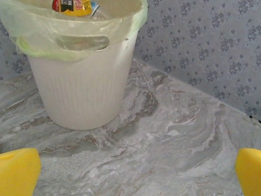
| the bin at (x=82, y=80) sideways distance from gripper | Left: 4 inches |
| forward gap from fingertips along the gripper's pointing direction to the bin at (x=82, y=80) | 11 inches |
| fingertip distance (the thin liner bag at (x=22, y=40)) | 13 inches |
